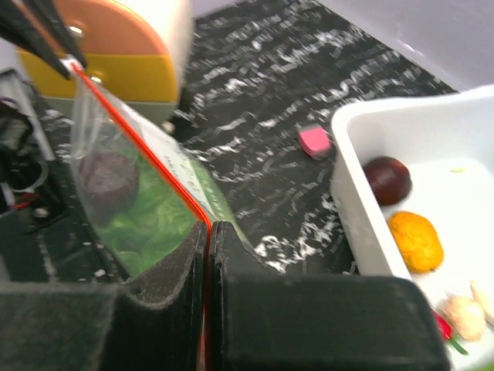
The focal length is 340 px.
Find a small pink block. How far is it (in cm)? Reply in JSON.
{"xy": [314, 138], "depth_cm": 56.2}
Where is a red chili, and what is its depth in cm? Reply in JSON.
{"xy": [444, 326], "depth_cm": 3.1}
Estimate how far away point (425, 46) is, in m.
0.686
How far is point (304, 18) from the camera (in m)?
0.797
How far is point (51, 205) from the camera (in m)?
0.523
